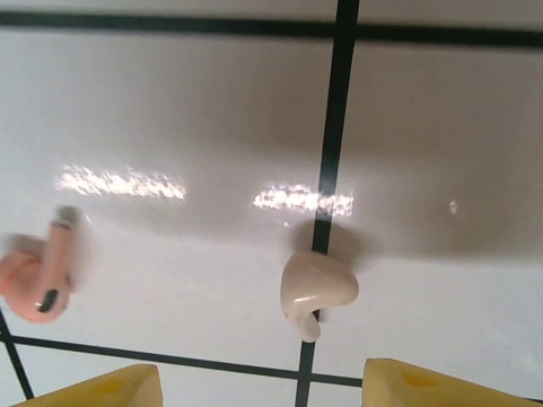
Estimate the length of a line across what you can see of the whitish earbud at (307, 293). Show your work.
Physical size ≈ 2.0 cm
Edge pixels: (286, 316), (339, 261)
Size in pixels = √((339 - 286)² + (316 - 261)²) = 76 px
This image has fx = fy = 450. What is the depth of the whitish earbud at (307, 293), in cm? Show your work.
Distance = focal length · physical size / size in pixels = 450 · 2.0 / 76 = 11.8 cm
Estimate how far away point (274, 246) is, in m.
0.114
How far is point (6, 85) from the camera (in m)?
0.101
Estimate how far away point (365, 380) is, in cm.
9.0
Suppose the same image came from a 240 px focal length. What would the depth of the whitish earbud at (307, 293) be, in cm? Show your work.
Distance = focal length · physical size / size in pixels = 240 · 2.0 / 76 = 6.3 cm
